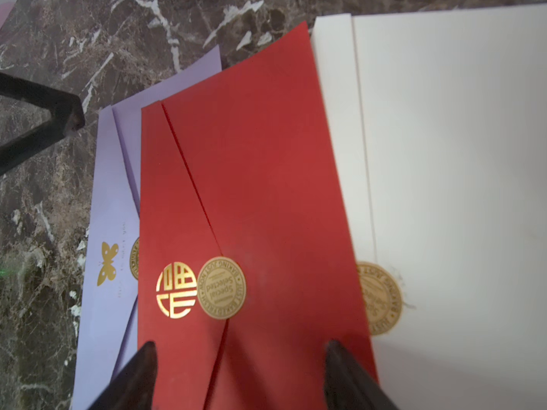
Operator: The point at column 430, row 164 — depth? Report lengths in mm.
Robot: Around 105 millimetres
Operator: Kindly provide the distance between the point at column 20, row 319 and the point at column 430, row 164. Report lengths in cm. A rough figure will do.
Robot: Around 28 centimetres
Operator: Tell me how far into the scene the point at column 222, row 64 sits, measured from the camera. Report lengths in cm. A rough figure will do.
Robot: Around 15 centimetres
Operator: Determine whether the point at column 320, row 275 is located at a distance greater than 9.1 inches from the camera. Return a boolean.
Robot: False
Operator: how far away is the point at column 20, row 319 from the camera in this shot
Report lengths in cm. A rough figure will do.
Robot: Around 17 centimetres
